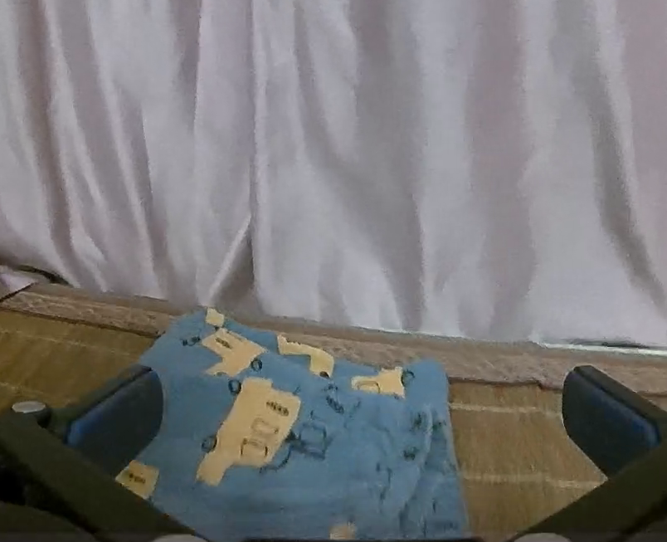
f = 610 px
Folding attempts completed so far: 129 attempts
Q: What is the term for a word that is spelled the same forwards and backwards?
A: A palindrome
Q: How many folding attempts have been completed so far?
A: 129 attempts
Q: Looking at this photo, is point (627, 432) or point (498, 104) farther from where the picture was taken? Format: JSON
A: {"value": "point (498, 104)"}
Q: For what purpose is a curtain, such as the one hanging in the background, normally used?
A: Blocking light and providing privacy
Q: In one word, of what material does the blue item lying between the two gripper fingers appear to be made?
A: Fabric
Q: What's the length of the vector from point (639, 389) to the spot seen at (323, 438) in millimeters? Format: JSON
A: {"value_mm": 239}
Q: Please identify which of point (485, 520) and point (639, 389) is nearest the camera. Format: JSON
A: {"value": "point (485, 520)"}
Q: Looking at this photo, is the spot seen at (323, 438) or point (252, 300) farther from where the picture was taken? Format: JSON
A: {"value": "point (252, 300)"}
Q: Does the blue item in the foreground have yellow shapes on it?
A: Yes, the blue item has yellow shapes on it.
